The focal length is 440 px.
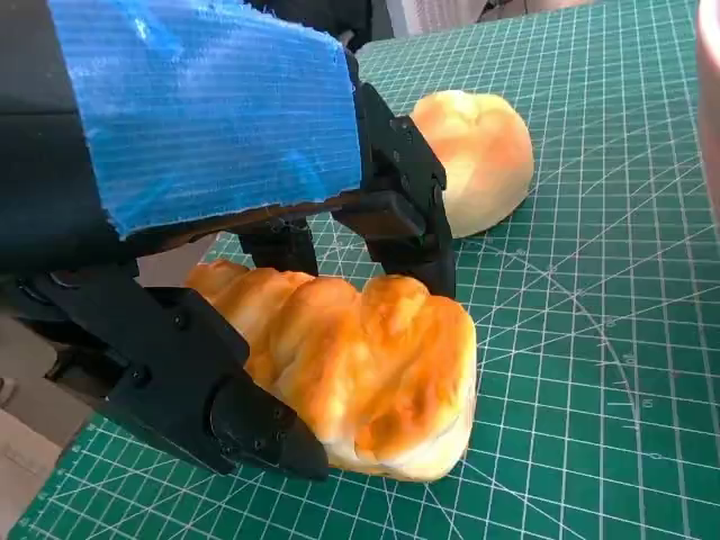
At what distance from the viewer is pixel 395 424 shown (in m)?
0.106

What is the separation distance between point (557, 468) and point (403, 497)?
0.047 metres

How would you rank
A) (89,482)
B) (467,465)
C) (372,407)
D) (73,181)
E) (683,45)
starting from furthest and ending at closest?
(683,45)
(89,482)
(467,465)
(372,407)
(73,181)

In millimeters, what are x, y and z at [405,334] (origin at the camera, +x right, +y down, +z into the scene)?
(13, 17, 119)

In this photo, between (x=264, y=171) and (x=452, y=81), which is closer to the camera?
(x=264, y=171)

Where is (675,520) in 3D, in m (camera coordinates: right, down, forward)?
(0.082, 0.064, 0.113)

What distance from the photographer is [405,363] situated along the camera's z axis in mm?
115

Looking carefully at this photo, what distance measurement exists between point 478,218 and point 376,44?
0.295 meters

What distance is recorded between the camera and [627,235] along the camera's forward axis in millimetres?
178

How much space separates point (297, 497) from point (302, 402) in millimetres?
55

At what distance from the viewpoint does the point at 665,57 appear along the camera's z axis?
0.845ft

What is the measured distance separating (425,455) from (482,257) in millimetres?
108

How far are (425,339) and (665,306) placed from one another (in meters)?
0.097

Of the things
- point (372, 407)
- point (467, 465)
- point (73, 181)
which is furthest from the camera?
point (467, 465)

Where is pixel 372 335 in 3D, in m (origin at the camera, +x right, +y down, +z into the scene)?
(0.004, 0.017, 0.119)

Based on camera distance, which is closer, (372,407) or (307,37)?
(307,37)

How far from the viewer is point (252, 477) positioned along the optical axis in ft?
0.506

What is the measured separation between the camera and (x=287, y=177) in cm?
7.4

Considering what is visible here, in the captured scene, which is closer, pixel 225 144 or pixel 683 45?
pixel 225 144

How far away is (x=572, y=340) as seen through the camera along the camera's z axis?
0.508 ft

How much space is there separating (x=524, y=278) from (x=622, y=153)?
0.092m

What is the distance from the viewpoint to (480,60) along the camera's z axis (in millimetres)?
326

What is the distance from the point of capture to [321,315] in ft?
0.395
